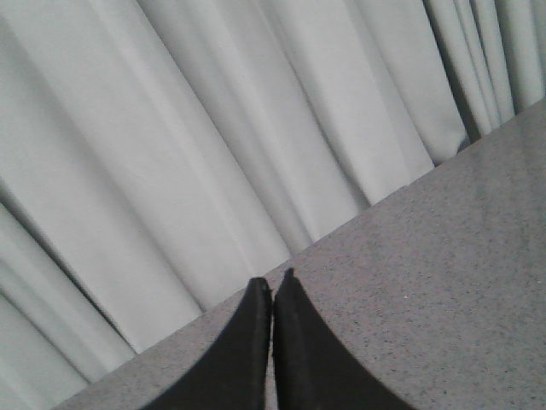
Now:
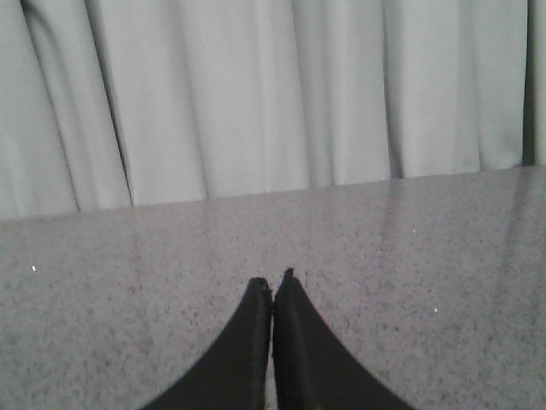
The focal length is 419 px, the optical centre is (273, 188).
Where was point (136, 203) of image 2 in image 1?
[139, 350]
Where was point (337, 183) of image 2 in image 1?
[315, 239]
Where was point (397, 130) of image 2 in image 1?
[347, 164]
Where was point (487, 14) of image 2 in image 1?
[386, 22]
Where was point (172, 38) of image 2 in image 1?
[103, 194]
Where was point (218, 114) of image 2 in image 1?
[178, 232]
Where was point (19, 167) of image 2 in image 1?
[15, 379]
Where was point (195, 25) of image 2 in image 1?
[118, 165]
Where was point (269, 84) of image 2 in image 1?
[215, 192]
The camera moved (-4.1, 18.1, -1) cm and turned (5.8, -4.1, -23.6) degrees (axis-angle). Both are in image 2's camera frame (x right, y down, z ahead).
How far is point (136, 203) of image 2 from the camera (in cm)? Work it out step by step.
Match in image 1: (139, 350)
Lens distortion: small
Corrected for the turn = (139, 350) rotated by (-5.8, 4.1, 23.6) degrees = (104, 331)
Shift in y = 331 − 203 = 128 px
Pixels from centre = 331 − 188 = 143 px
Depth = (focal length × move down − pixels from centre × move ahead) / shift = (419 × 18.1 − 143 × (-1)) / 128 = (7583.9 − (-143)) / 128 = 7726.9 / 128 = 60.4 cm
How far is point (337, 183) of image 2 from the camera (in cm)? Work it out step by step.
Match in image 1: (315, 239)
Lens distortion: small
Corrected for the turn = (315, 239) rotated by (-5.8, 4.1, 23.6) degrees = (312, 301)
Shift in y = 301 − 183 = 118 px
Pixels from centre = 301 − 188 = 113 px
Depth = (focal length × move down − pixels from centre × move ahead) / shift = (419 × 18.1 − 113 × (-1)) / 118 = (7583.9 − (-113)) / 118 = 7696.9 / 118 = 65.2 cm
